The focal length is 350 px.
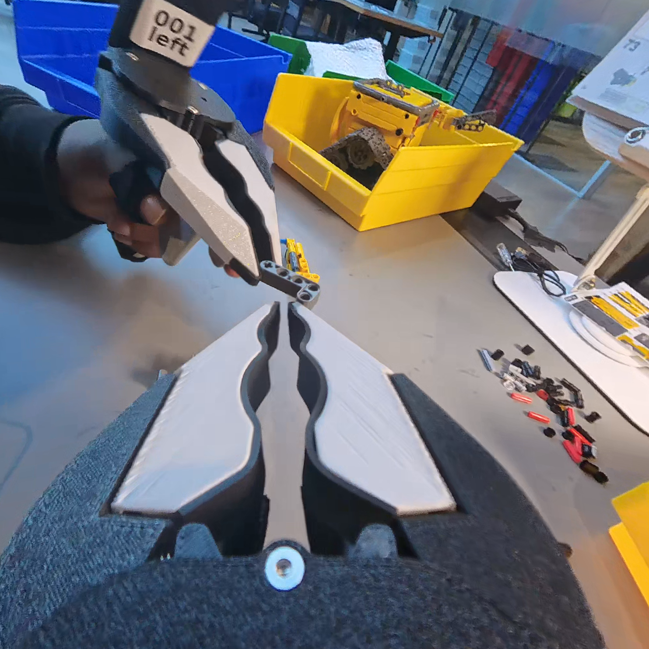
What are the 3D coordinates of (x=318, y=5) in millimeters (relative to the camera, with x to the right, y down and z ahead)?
(-87, -2628, 3045)

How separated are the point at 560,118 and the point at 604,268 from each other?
377.4 centimetres

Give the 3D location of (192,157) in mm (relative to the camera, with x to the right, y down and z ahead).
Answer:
(-67, -83, 173)

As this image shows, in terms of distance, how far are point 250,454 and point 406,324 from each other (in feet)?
0.922

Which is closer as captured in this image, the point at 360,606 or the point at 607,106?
the point at 360,606

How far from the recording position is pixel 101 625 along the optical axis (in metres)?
0.041

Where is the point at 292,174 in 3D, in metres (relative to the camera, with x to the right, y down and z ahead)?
(-0.048, -0.200, 0.482)

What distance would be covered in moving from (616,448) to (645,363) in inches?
5.58

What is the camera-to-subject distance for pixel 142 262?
0.945 feet

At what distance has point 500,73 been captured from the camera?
450.0 cm

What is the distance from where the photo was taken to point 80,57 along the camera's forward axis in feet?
1.449

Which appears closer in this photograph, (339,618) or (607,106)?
(339,618)

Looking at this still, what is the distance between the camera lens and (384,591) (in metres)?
0.049

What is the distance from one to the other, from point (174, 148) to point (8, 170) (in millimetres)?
176

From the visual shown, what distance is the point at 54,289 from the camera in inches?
9.43

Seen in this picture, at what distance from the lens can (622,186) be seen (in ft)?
13.512

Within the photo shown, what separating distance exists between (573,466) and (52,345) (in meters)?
0.372

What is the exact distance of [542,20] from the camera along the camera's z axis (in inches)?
157.68

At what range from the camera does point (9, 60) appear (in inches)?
85.30

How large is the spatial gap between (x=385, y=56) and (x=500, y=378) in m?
3.553
